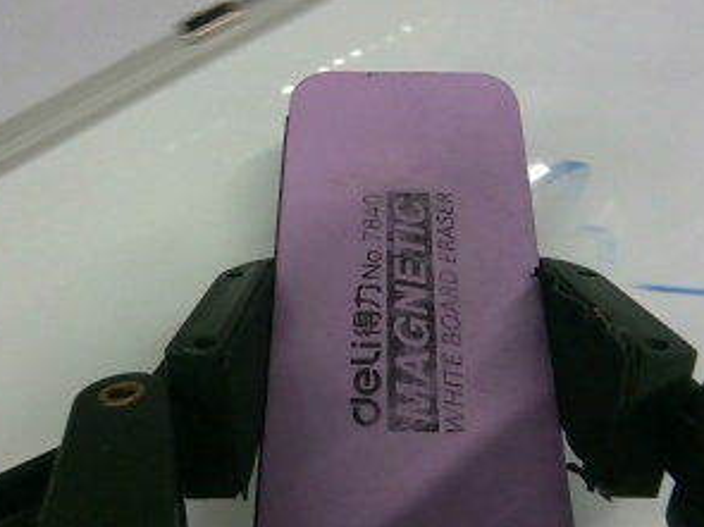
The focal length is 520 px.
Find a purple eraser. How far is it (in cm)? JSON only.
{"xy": [414, 473], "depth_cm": 7.8}
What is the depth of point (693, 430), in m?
0.063
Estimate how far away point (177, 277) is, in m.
0.135
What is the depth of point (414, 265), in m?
0.090
